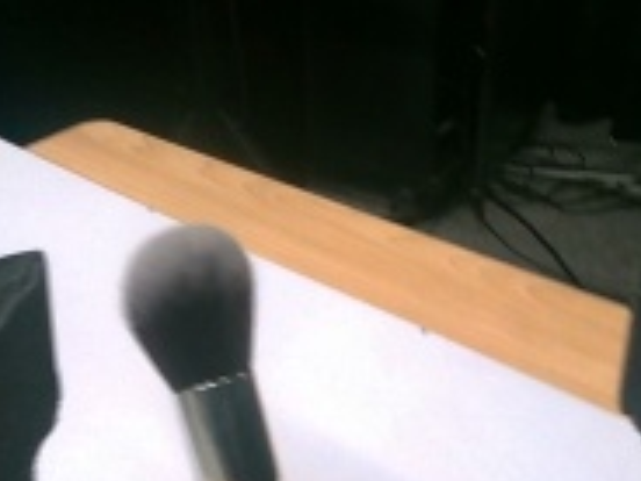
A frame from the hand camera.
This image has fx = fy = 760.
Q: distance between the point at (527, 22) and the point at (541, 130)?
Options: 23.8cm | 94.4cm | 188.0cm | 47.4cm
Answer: 47.4cm
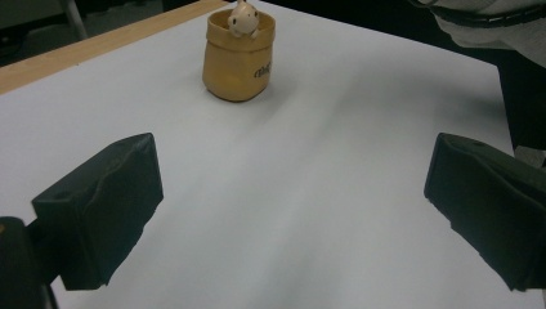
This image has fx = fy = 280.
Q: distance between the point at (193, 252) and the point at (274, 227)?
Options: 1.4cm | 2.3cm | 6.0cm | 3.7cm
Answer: 6.0cm
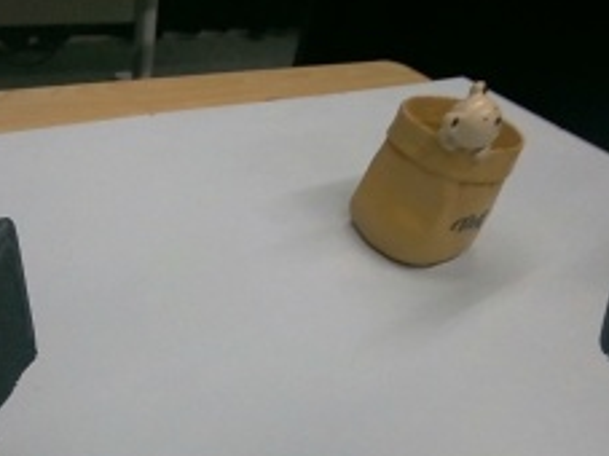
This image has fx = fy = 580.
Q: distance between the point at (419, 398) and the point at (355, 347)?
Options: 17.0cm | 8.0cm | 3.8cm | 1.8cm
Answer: 3.8cm
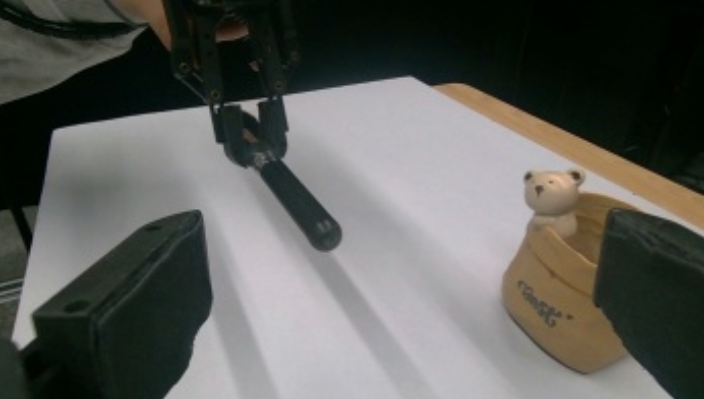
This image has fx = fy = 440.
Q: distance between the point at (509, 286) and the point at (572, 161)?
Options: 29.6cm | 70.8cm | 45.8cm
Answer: 29.6cm
